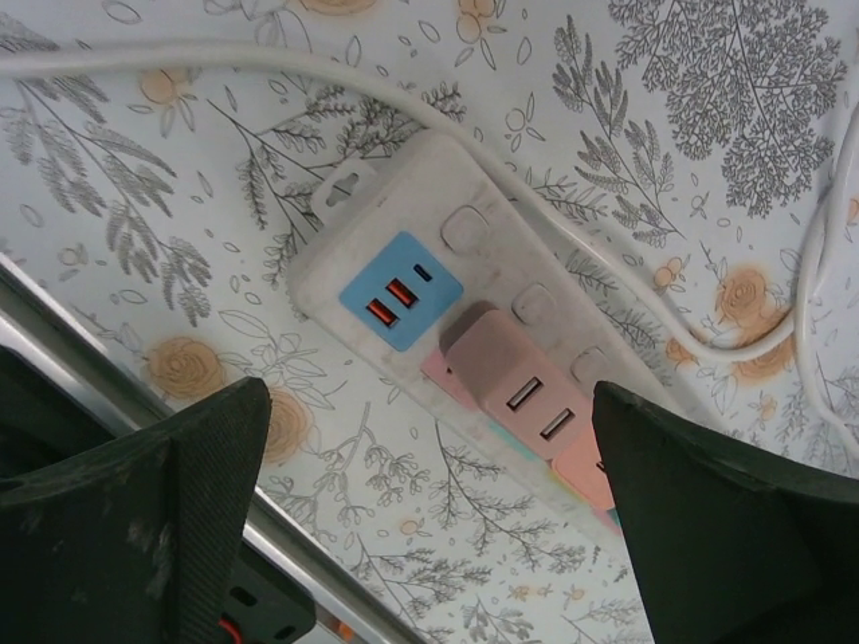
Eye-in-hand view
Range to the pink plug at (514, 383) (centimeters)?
Depth: 16.0 centimeters.

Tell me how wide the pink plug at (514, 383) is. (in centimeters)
Just about 2.5 centimeters.

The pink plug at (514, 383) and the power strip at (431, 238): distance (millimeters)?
Straight line: 58 millimeters.

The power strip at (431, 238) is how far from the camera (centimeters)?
18.3 centimeters or so.

